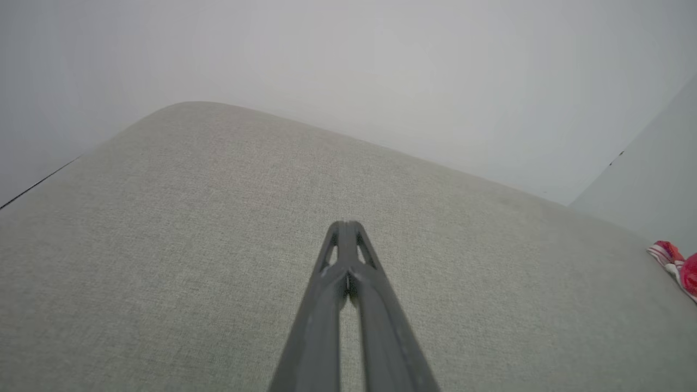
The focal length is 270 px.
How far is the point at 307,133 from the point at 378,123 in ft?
0.832

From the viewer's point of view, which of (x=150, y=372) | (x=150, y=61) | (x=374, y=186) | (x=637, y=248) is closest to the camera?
(x=150, y=372)

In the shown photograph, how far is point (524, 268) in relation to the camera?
1.003 feet

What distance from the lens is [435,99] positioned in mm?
615

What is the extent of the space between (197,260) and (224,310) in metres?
0.047

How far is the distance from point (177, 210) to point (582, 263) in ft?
1.638

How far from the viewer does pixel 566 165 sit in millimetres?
713

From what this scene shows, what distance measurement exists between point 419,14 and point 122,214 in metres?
0.578

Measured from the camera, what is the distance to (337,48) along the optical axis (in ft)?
1.833

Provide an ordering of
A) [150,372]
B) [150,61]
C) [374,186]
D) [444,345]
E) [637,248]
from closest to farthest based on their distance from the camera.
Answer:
[150,372] < [444,345] < [374,186] < [637,248] < [150,61]

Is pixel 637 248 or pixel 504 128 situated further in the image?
pixel 504 128

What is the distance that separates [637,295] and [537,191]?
1.562 feet

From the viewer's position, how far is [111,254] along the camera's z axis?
0.197 metres

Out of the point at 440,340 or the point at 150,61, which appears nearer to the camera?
the point at 440,340

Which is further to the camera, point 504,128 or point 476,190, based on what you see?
point 504,128

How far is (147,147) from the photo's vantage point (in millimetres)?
313

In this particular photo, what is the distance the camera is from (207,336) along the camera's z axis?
0.177m

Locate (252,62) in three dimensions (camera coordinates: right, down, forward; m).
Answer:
(-0.204, -0.277, 0.579)

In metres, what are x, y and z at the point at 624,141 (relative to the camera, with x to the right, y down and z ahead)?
(0.741, -0.127, 0.667)

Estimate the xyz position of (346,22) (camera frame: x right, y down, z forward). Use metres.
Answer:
(0.002, -0.336, 0.529)

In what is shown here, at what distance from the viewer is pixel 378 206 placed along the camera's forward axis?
0.320 m

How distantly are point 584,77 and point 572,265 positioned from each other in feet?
1.605

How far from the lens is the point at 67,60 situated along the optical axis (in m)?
0.599
